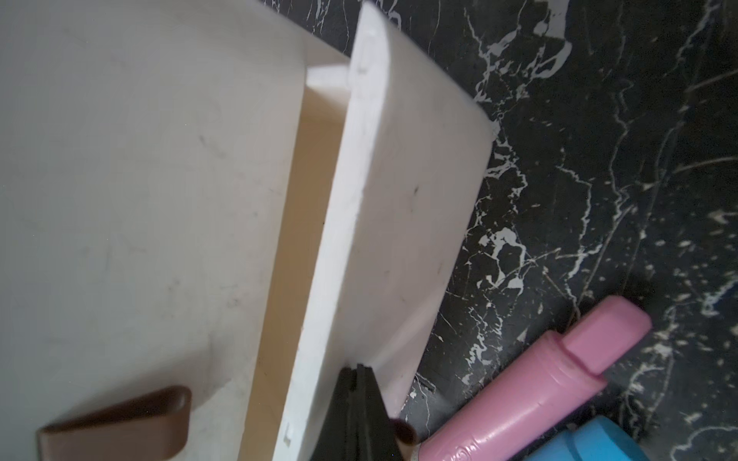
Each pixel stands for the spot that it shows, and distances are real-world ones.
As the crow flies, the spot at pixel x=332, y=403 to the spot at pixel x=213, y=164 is 73 millimetres.
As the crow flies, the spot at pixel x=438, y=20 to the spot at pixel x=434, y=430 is 326 millimetres.
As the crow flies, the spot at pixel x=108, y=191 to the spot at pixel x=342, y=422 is 79 millimetres.
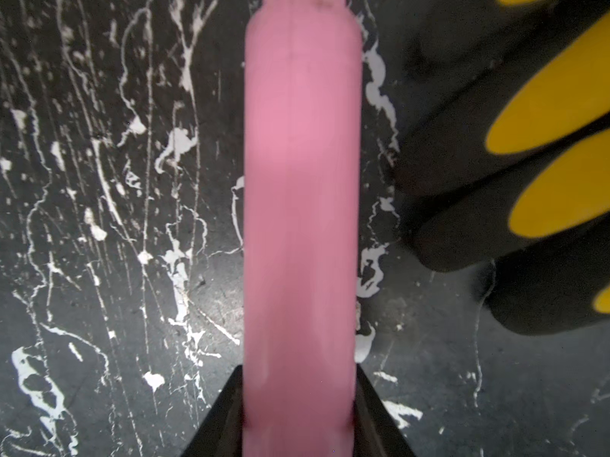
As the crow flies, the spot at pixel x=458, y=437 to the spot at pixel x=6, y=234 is 231 millimetres.
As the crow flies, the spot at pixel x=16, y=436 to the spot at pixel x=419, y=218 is 252 millimetres.
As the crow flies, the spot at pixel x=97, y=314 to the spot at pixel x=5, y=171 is 72 millimetres.
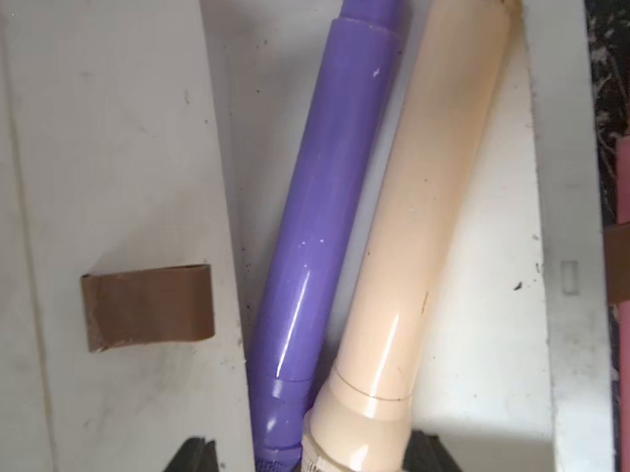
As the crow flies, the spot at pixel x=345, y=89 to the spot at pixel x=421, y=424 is 152 millimetres.
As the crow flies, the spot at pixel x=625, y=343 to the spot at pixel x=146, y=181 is 175 millimetres.
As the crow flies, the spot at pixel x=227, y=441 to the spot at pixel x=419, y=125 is 135 millimetres.
